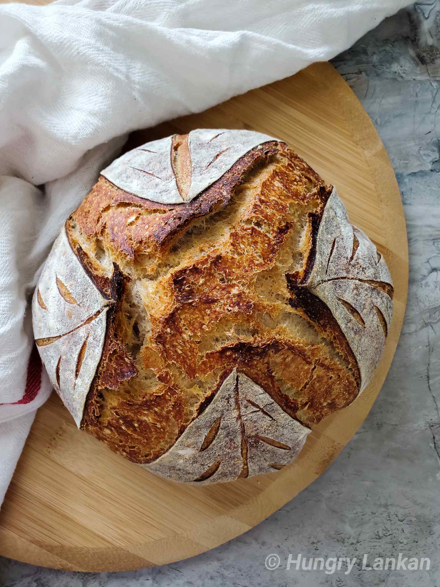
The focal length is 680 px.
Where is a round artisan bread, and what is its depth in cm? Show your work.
Pixel: (209, 305)
Opposite edges: (83, 428), (332, 188)
Apparent size = sqrt((332 - 83)^2 + (428 - 188)^2) = 346 px
Actual size: about 20.5 cm
Depth = focal length * actual size / apparent size = 680 * 20.5 / 346 = 40.3 cm
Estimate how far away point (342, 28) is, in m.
0.469
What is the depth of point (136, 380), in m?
0.403
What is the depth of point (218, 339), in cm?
38.9
